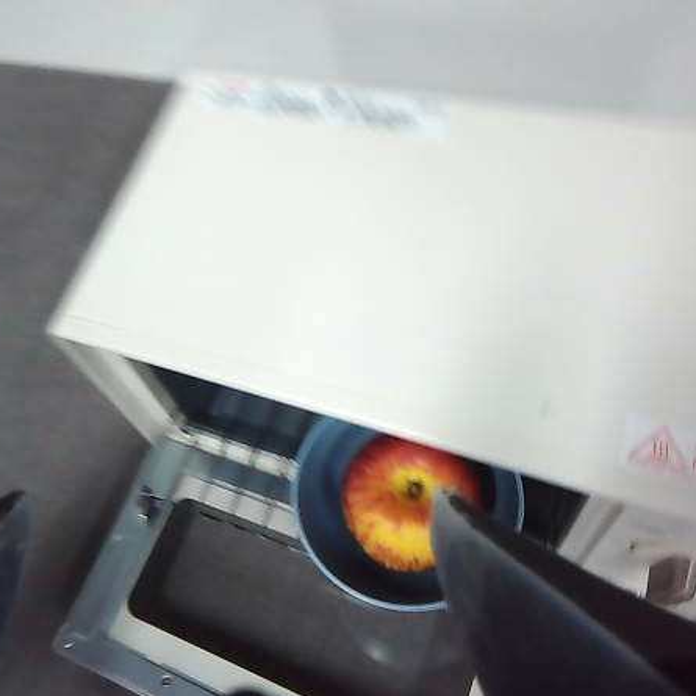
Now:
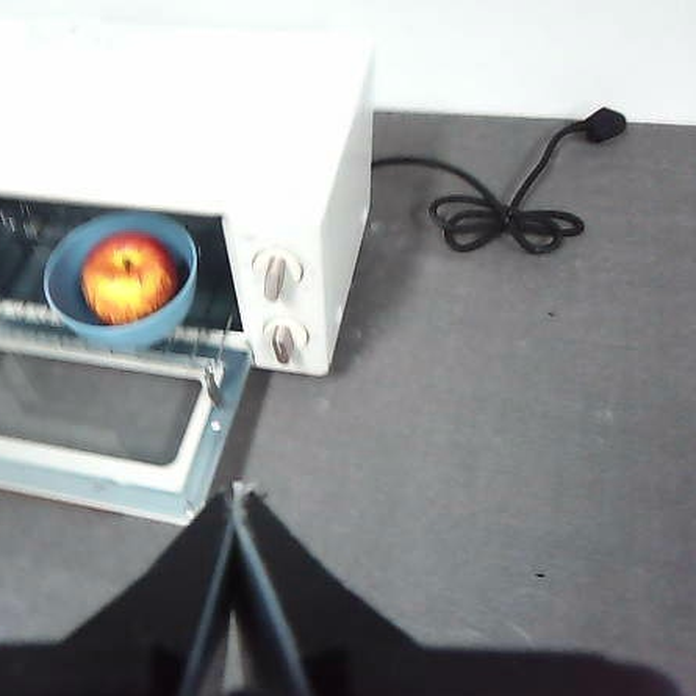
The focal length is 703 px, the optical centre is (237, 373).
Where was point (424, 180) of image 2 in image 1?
out of view
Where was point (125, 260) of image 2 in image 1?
[414, 481]
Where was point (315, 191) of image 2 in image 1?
out of view
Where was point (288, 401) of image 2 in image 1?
hidden
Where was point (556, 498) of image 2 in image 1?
out of view
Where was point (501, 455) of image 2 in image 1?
out of view
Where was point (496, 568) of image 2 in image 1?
out of view
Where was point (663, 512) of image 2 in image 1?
out of view
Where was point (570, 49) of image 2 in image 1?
out of view
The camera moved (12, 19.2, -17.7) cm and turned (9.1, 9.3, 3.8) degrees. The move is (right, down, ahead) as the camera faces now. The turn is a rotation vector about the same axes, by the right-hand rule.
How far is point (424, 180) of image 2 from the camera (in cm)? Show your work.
In image 1: out of view, so can't triangulate
Estimated depth ≈ 76.7 cm
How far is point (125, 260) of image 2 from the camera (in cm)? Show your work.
In image 1: (414, 481)
Lens distortion: small
Without the rotation = (414, 481) rotated by (-9.1, -9.3, -3.8) degrees = (311, 586)
Disparity in y = 586 - 260 = 326 px
Pixels from centre = 586 - 373 = 213 px
Depth = (focal length · move down - pixels from centre · move ahead) / disparity = (703 · 19.2 - 213 · (-17.7)) / 326 = (13497.6 - (-3770.1)) / 326 = 17267.7 / 326 = 53.0 cm
